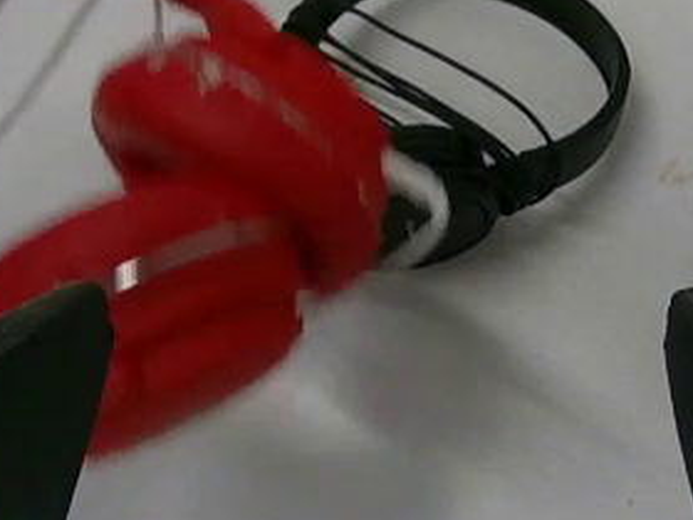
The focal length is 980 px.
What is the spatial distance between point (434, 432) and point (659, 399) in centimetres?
8.6

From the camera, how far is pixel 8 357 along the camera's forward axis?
0.390 feet

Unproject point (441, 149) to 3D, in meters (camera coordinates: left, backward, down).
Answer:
(-0.036, -0.361, -0.041)

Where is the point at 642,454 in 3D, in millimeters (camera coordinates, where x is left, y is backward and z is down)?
(-109, -355, 71)

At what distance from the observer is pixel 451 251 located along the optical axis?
0.392 m

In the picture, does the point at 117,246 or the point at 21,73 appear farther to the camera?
the point at 21,73

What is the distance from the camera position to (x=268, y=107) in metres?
0.247

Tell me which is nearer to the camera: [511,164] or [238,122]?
[238,122]

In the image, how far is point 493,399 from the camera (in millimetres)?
376

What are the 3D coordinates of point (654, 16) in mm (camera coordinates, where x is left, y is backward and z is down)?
(-144, -437, -114)

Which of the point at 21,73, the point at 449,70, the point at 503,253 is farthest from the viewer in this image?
the point at 21,73

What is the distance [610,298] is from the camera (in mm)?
384

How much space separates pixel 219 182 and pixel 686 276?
215 millimetres

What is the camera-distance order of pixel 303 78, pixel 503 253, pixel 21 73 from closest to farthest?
1. pixel 303 78
2. pixel 503 253
3. pixel 21 73

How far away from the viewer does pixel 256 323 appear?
0.820ft

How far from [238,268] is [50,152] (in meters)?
0.264

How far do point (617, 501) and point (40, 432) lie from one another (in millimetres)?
268

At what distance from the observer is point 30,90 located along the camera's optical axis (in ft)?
1.618

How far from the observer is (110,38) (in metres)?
0.499

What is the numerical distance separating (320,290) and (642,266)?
0.561ft

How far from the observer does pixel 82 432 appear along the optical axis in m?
0.144

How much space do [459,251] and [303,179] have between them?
0.157 m
